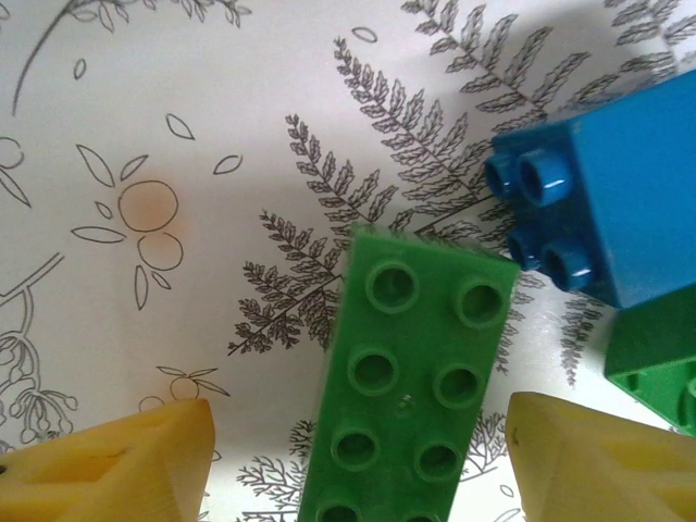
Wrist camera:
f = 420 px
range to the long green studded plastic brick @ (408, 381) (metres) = 0.081
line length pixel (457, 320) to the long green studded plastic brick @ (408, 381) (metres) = 0.015
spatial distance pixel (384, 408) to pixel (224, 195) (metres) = 0.055
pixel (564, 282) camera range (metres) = 0.074
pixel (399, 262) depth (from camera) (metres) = 0.075
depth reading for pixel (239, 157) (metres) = 0.090
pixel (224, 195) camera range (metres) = 0.091
